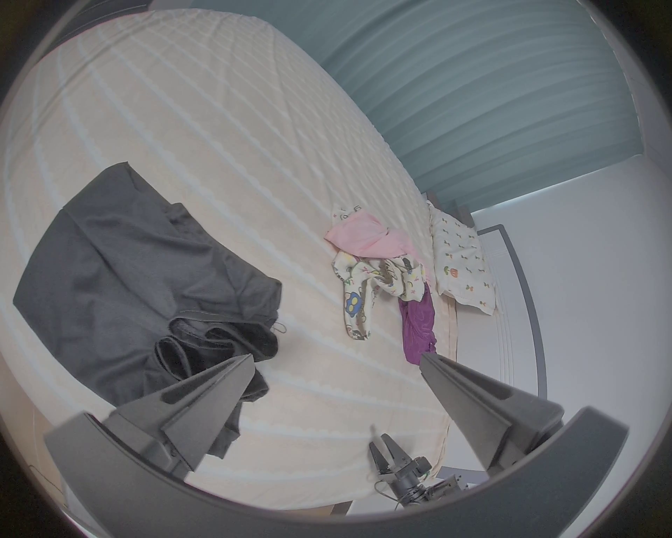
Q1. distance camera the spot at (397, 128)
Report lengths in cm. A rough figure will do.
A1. 107

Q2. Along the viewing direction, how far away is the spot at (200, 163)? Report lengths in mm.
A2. 208

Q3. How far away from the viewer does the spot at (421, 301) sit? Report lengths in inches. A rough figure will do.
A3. 18

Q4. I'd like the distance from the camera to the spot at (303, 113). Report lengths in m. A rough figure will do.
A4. 0.41

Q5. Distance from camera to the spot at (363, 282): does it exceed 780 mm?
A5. Nope.

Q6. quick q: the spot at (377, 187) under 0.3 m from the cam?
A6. Nope.

